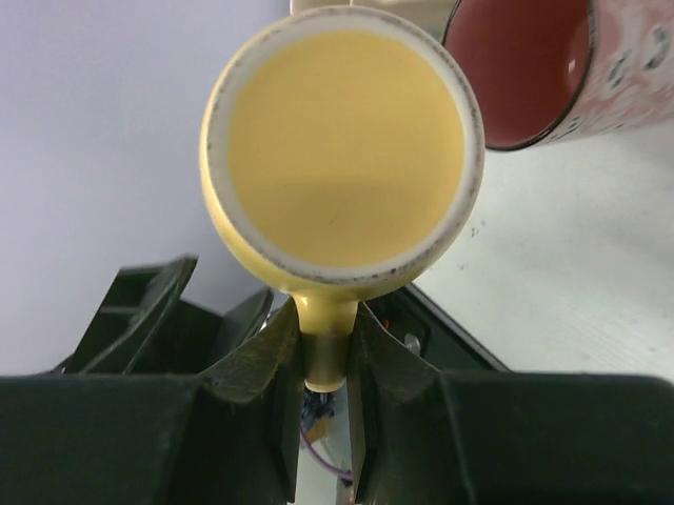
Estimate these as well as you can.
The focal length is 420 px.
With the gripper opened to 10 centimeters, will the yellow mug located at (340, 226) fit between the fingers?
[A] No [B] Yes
[B]
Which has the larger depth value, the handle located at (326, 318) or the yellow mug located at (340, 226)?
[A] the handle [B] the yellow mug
[A]
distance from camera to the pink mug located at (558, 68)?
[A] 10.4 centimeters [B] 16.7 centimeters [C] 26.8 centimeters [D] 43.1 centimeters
[C]
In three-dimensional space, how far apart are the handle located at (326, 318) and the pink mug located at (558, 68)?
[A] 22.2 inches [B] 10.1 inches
[B]
